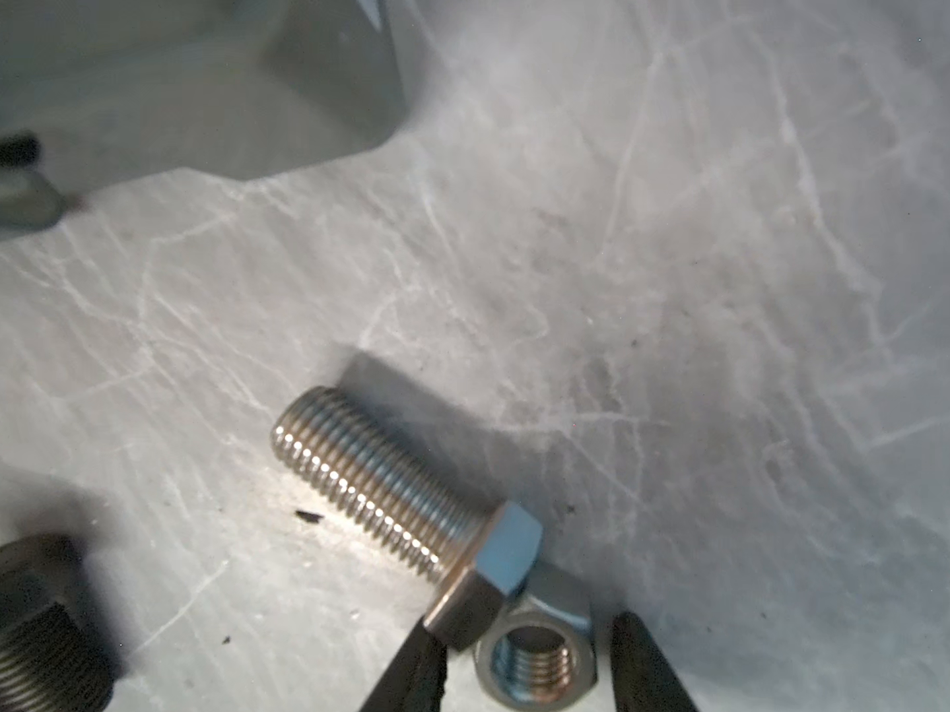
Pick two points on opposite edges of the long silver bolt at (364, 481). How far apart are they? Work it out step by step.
Real span: about 4.9 cm
Edges: (281, 416), (509, 596)
Span in pixels = sqrt((509 - 281)^2 + (596 - 416)^2) = 290 px
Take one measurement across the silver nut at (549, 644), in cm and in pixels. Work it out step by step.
Real span: about 2.7 cm
Edges: (504, 704), (588, 594)
Span in pixels = sqrt((588 - 504)^2 + (704 - 594)^2) = 138 px
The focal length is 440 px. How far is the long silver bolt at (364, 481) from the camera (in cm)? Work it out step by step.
Depth = focal length * real span / span in pixels = 440 * 4.9 / 290 = 7.4 cm
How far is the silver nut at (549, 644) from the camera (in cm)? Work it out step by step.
Depth = focal length * real span / span in pixels = 440 * 2.7 / 138 = 8.6 cm
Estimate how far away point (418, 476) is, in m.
0.079
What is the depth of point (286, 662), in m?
0.105
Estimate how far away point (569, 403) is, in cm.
8.7
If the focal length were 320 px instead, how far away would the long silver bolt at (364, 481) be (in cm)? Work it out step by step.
Depth = focal length * real span / span in pixels = 320 * 4.9 / 290 = 5.4 cm
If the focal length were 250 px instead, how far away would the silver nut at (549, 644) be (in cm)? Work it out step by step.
Depth = focal length * real span / span in pixels = 250 * 2.7 / 138 = 4.9 cm
